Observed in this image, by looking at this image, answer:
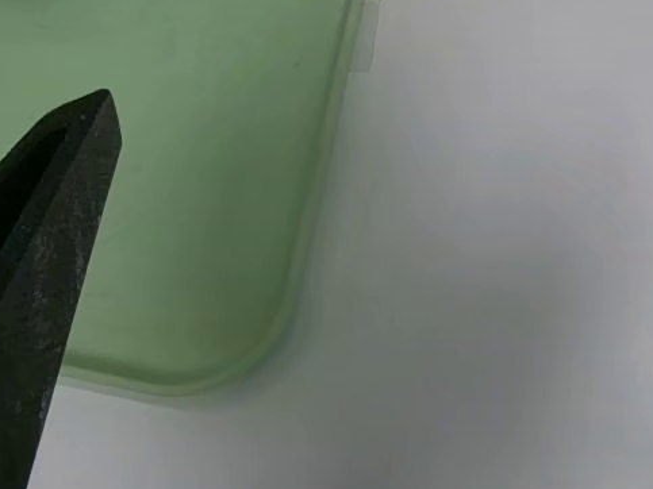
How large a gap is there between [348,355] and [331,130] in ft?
0.23

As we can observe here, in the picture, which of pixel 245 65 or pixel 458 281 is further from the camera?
pixel 245 65

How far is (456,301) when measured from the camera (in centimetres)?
25.6

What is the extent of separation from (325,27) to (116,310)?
11.1 cm

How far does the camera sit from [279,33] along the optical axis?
0.941 ft

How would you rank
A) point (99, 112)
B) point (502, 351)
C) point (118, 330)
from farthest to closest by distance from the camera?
point (118, 330) > point (502, 351) > point (99, 112)

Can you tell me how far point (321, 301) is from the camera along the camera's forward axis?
0.867 feet

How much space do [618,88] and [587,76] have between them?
0.033 feet

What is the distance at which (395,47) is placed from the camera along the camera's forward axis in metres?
0.28

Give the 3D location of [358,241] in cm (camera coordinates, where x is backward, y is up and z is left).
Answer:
(-26.6, 0.1, -1.0)

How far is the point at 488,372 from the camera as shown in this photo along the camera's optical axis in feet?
0.82

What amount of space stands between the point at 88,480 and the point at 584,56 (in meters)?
0.20

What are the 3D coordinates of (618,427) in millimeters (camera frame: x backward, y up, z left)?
(-239, -49, -79)

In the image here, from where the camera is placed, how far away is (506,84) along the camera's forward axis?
0.879 feet

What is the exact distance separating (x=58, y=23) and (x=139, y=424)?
0.14 m

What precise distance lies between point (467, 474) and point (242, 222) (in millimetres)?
99

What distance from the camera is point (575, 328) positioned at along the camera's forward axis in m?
0.25

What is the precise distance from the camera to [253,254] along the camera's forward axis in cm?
27.1

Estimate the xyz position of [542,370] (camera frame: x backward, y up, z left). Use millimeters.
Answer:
(-247, -35, -61)

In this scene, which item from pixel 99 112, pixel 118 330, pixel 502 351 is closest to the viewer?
pixel 99 112

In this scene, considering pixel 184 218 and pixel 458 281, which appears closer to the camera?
pixel 458 281

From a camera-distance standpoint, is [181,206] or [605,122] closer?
[605,122]

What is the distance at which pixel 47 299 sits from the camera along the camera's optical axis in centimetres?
9.8
